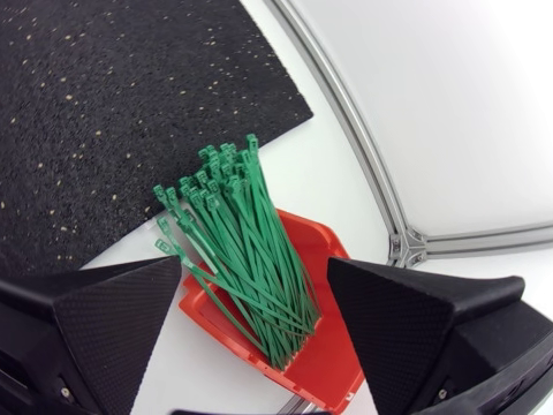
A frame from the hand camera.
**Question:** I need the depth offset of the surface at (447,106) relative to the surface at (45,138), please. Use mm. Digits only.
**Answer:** 189

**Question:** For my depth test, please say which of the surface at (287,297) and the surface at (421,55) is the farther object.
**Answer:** surface at (421,55)

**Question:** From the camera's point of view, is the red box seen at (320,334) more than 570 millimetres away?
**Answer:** no

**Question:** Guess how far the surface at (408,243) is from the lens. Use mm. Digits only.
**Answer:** 540

